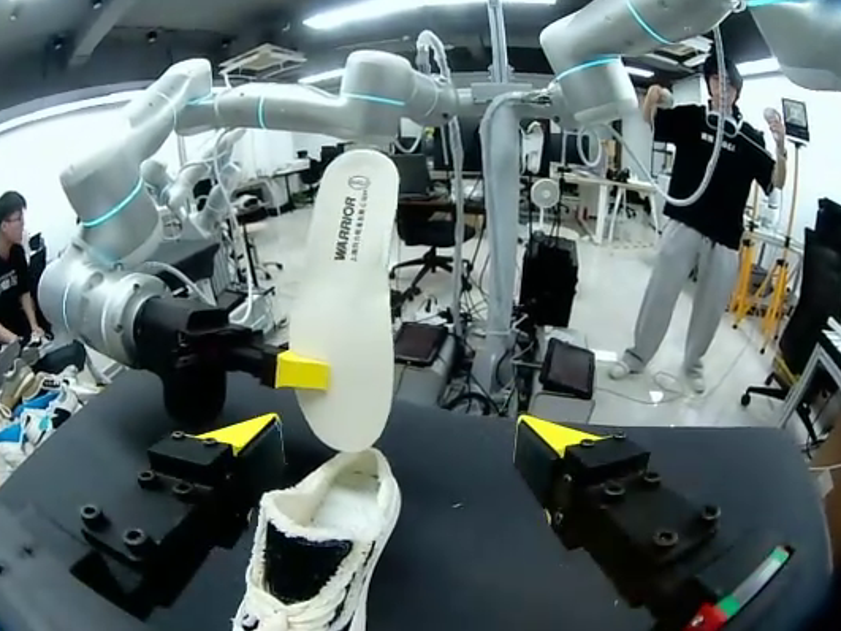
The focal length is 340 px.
Before the grasp: does the insole fit within a 20 cm grip aperture? Reply YES or NO. -> YES
